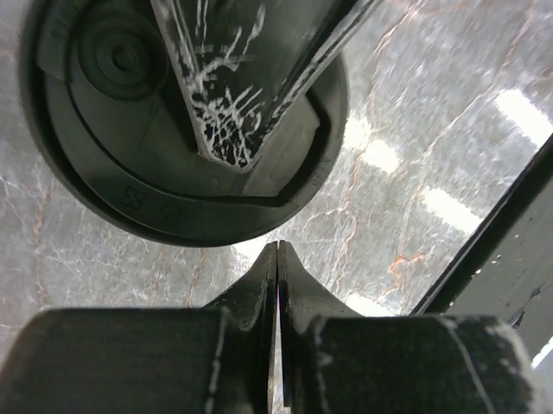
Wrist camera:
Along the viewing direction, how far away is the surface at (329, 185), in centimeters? 21.2 centimeters
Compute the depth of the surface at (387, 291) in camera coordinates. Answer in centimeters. 24.6 centimeters
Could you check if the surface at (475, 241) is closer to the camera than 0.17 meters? no
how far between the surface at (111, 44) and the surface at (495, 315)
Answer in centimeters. 31.6 centimeters
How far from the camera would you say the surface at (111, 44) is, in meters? 0.076 meters
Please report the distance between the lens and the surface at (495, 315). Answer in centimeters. 27.3 centimeters
